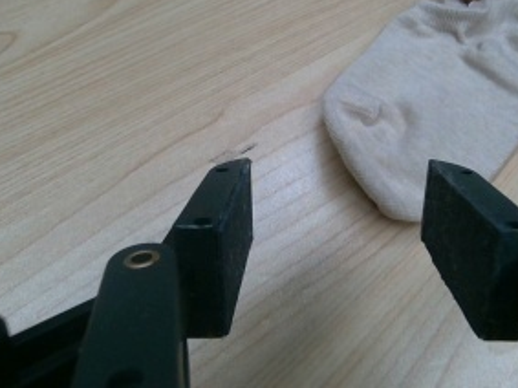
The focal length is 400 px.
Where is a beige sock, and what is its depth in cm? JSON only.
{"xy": [442, 97], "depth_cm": 18.1}
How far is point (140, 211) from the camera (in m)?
0.140
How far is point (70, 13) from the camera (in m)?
0.190
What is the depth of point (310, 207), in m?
0.147
